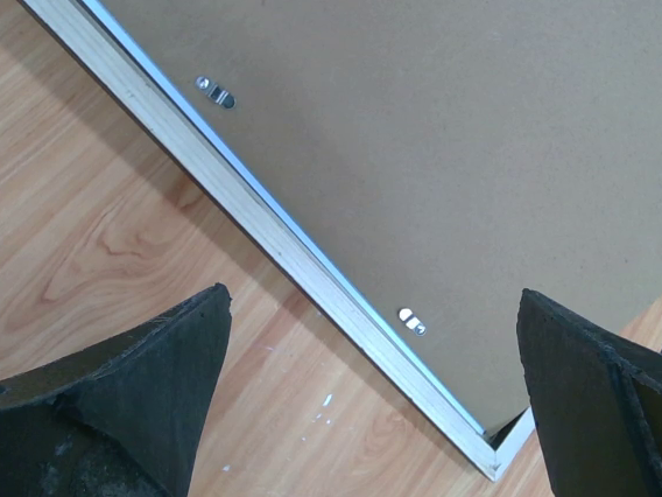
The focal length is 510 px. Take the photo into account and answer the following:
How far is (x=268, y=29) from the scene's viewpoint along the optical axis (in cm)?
27.8

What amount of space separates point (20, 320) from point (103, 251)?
0.174 feet

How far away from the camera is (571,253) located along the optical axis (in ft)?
1.10

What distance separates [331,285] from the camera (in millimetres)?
292

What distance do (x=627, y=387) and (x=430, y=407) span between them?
24.2 centimetres

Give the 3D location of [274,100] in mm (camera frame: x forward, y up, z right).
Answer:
(281, 82, -31)

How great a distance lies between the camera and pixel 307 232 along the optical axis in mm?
288

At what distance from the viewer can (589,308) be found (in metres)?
0.35

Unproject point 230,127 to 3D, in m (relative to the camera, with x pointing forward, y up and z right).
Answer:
(0.275, 0.065, -0.053)

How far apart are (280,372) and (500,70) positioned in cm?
23.2

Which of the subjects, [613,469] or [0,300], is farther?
[0,300]

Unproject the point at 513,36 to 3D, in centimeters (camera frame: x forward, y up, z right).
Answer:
(30.3, 13.2, 11.4)

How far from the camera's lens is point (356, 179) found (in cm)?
29.7

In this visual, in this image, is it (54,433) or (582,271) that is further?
(582,271)

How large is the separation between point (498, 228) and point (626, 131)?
0.11 meters

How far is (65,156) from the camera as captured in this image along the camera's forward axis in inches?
11.37

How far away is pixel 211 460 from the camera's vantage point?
0.985 feet

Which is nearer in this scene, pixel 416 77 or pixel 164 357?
pixel 164 357

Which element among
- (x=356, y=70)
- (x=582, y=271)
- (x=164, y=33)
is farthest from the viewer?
(x=582, y=271)

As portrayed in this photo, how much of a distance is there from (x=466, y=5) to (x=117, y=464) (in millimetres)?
305

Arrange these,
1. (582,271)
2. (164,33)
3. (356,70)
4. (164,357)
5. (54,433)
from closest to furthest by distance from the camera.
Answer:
(54,433) < (164,357) < (164,33) < (356,70) < (582,271)

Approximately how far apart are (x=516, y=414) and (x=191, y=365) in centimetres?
28.5

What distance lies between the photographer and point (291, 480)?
1.023ft
